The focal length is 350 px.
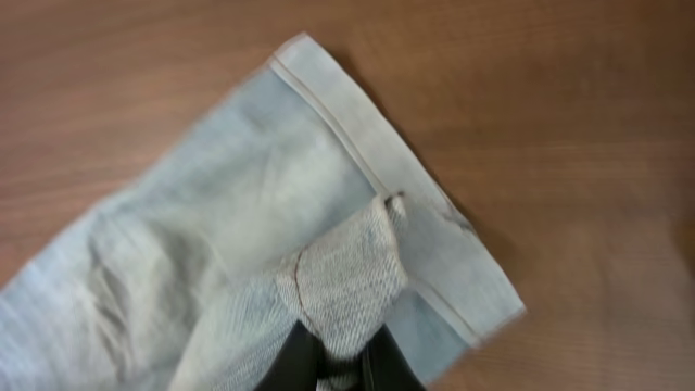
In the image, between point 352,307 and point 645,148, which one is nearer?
point 352,307

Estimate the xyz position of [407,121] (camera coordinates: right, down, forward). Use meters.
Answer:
(0.043, -0.049, 0.237)

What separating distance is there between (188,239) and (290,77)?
0.488 ft

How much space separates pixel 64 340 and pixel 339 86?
1.051ft

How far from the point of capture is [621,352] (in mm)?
190

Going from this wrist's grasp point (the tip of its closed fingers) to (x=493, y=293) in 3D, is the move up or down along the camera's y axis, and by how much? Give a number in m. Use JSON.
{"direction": "down", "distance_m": 0.023}

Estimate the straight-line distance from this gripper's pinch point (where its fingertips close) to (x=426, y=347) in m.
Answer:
0.145

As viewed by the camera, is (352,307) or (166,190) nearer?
(352,307)

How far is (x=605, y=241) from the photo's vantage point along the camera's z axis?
198mm

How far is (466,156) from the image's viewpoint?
8.83 inches

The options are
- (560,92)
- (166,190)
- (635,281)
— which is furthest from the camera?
(166,190)

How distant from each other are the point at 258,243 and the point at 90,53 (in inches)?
10.10

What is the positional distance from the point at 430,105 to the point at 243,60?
0.153 m

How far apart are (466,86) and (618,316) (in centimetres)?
15.9

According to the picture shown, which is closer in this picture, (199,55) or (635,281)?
(635,281)

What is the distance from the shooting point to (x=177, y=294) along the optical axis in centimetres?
27.6

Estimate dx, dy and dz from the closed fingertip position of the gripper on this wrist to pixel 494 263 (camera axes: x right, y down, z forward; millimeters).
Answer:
(88, 6, 111)

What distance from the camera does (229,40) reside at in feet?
0.939

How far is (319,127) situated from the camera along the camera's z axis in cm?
24.5

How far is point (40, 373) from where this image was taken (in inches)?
12.12

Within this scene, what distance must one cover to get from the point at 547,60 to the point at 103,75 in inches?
14.41

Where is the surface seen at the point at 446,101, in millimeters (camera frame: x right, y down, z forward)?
(67, -61, 231)

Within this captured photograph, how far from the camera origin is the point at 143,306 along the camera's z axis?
0.284 m

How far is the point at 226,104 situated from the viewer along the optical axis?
0.266 m

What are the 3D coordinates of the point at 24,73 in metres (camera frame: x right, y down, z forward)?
(-0.326, -0.123, 0.356)

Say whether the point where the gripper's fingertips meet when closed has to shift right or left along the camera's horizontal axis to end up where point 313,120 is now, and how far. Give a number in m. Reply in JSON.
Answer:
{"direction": "left", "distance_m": 0.021}

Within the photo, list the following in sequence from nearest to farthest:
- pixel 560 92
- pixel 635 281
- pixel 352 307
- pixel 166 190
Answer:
pixel 352 307
pixel 635 281
pixel 560 92
pixel 166 190
